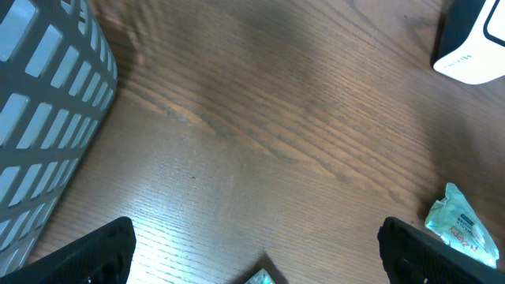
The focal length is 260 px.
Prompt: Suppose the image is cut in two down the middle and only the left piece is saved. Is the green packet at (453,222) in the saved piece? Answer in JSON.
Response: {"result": "no"}

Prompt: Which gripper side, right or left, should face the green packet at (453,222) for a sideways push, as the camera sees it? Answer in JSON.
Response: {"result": "right"}

